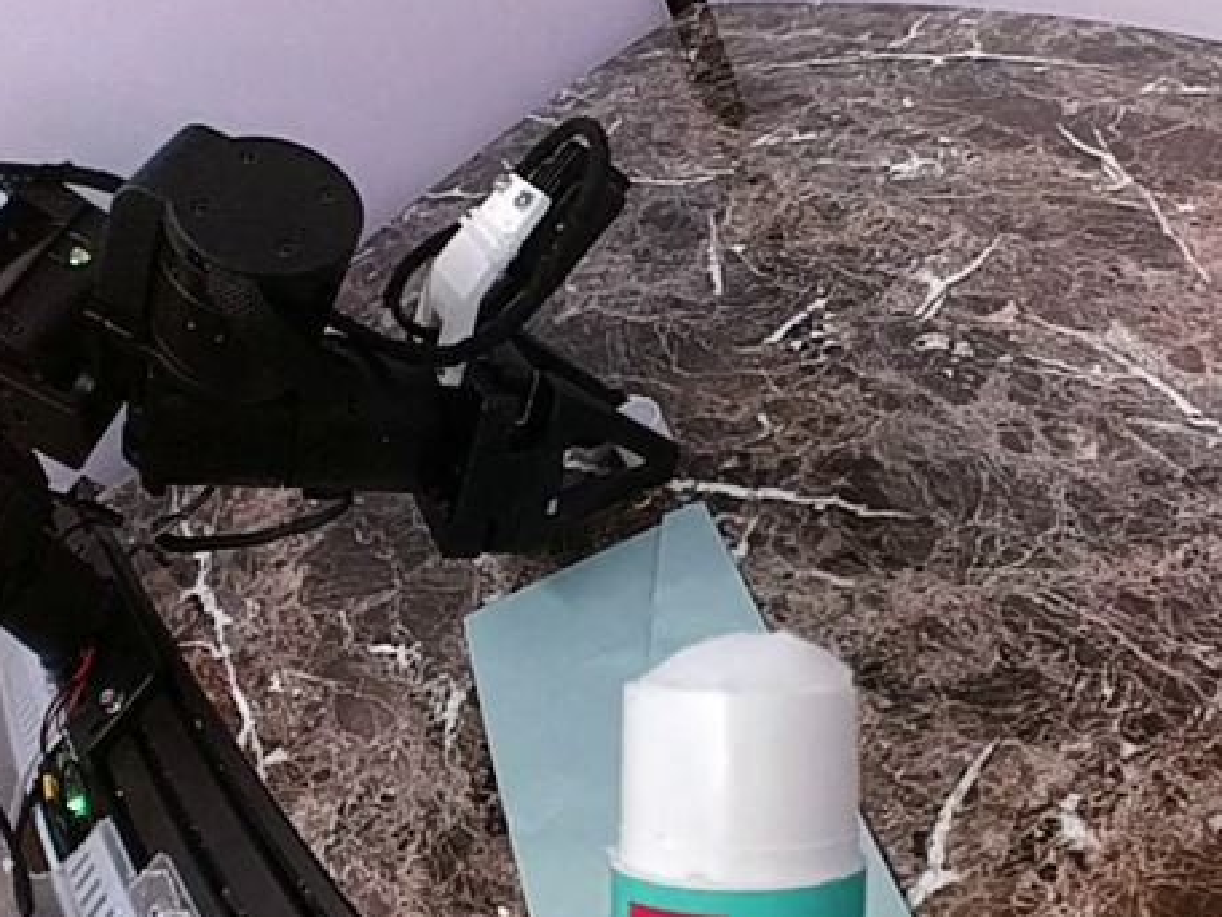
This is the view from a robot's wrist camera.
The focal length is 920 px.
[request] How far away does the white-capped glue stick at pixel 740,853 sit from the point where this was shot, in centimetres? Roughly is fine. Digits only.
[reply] 7
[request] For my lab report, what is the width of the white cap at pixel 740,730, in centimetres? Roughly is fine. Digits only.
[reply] 2
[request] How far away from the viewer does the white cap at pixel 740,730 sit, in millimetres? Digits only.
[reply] 74
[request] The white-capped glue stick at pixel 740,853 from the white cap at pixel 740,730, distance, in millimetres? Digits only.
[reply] 10
